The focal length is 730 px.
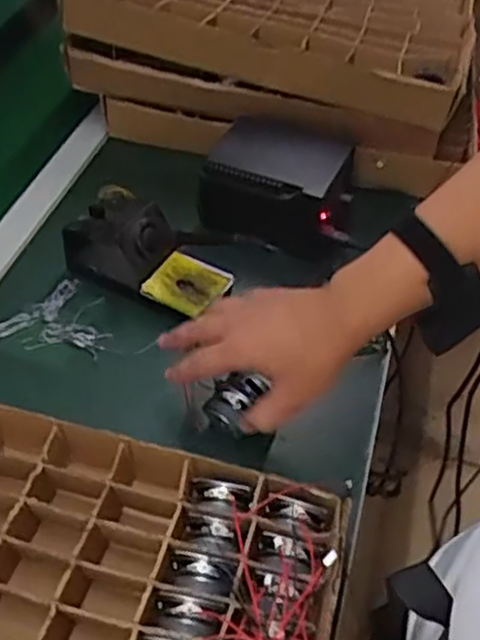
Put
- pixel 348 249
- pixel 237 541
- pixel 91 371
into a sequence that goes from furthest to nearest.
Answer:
pixel 348 249 > pixel 91 371 > pixel 237 541

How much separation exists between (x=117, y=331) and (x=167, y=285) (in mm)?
67

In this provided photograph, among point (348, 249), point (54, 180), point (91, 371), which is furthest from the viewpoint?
point (54, 180)

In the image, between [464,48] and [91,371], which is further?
[464,48]

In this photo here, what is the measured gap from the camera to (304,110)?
31.34 inches

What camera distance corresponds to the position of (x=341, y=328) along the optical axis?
0.520m

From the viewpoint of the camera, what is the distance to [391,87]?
2.534ft

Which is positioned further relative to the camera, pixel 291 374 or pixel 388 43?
pixel 388 43

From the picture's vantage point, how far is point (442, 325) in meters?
0.528

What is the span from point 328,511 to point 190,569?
0.108 m

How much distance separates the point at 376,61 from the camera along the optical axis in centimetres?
77.6

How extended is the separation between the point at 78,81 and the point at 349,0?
0.347 metres

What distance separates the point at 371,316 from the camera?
0.514 m

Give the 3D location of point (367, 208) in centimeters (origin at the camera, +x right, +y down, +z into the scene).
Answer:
(15.0, -13.3, 84.8)

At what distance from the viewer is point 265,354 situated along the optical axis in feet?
1.770

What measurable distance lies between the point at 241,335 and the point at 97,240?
0.243m

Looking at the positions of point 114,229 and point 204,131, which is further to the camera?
point 204,131

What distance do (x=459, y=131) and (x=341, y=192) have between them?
0.191 metres

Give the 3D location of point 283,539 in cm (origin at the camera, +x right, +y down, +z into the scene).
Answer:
(3.1, 15.3, 51.1)

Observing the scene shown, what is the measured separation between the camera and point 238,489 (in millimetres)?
549

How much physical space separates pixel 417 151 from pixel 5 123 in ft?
2.010

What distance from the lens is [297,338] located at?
528 mm

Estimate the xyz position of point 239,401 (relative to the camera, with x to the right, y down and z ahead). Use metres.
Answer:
(-0.001, 0.068, 0.609)
